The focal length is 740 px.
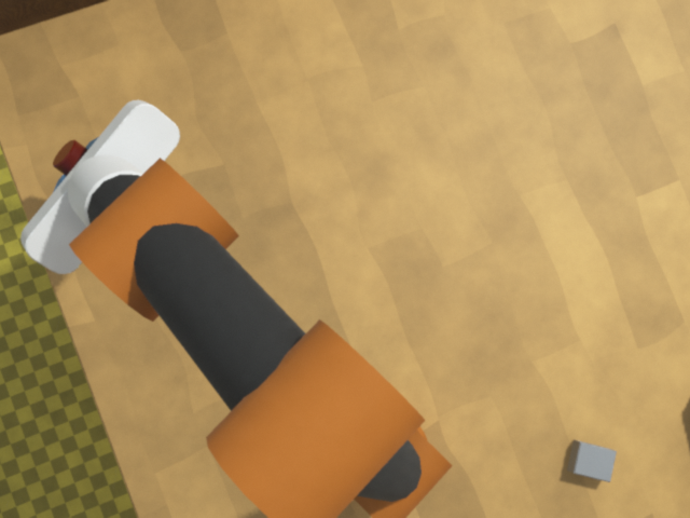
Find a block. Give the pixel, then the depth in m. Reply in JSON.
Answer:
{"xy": [591, 461], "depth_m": 0.728}

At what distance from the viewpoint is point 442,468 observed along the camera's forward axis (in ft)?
2.01

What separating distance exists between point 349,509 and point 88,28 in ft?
1.80

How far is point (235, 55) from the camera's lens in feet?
2.50

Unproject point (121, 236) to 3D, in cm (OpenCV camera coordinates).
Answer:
(-12.8, -1.3, 42.8)

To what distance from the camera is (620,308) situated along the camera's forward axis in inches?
30.14

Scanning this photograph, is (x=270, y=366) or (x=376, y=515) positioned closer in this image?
(x=270, y=366)

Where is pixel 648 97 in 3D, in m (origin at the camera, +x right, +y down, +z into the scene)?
(0.329, -0.175, 0.791)

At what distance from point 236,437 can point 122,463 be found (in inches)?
17.55

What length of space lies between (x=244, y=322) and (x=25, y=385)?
4.683 ft

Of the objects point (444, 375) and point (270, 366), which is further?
point (444, 375)

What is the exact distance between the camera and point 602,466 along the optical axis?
72.8cm

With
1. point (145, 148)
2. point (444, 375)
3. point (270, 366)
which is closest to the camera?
point (270, 366)

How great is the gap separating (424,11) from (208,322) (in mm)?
528

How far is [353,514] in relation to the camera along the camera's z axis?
28.57 inches

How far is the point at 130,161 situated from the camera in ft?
1.89

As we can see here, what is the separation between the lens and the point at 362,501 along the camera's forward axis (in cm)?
59.5

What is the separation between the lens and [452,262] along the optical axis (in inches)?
29.83
